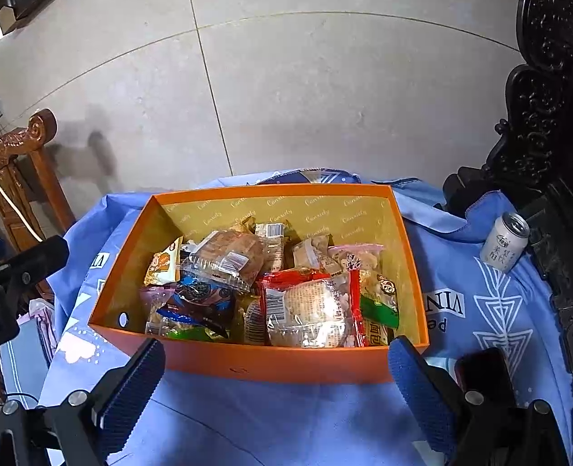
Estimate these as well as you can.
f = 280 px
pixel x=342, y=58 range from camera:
34.6 cm
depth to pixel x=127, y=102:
41.8 cm
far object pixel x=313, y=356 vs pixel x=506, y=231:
pixel x=506, y=231
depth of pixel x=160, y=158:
50.9 cm
